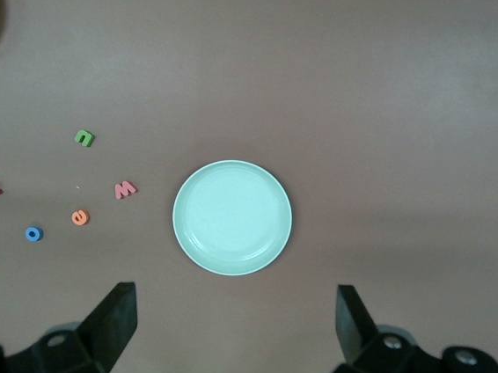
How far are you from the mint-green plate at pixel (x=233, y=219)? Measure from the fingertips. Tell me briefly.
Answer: Around 16.7 inches, I'd say.
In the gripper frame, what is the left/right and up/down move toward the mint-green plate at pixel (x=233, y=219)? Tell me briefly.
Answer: Go 1.3 inches left and 3.0 inches down.
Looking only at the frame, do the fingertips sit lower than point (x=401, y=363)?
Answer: No.
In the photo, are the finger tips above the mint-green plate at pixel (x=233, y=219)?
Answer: No.
